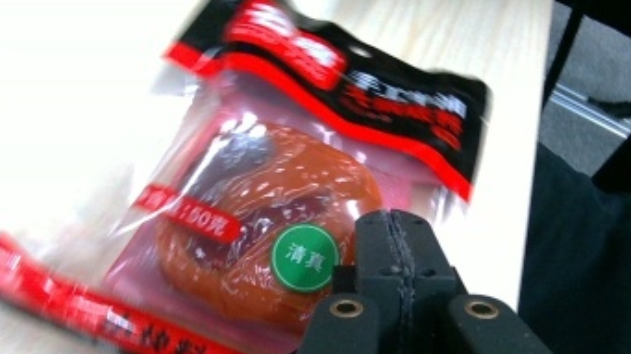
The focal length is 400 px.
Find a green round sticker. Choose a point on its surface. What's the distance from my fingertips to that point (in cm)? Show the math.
Where the fingertips would meet: at (387, 245), depth ≈ 11.4 cm
Green round sticker: at (306, 254), depth ≈ 10.7 cm
Forward = object depth − fingertip depth = 10.7 − 11.4 = -0.7 cm
Right of the fingertips ≈ -2.2 cm
Down from the fingertips ≈ 0.2 cm
Total distance = √(forward² + right² + down²) = √((-0.7)² + (-2.2)² + 0.2²) = 2.3 cm
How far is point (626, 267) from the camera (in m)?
0.203
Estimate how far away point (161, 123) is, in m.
0.137
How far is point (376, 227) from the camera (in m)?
0.091
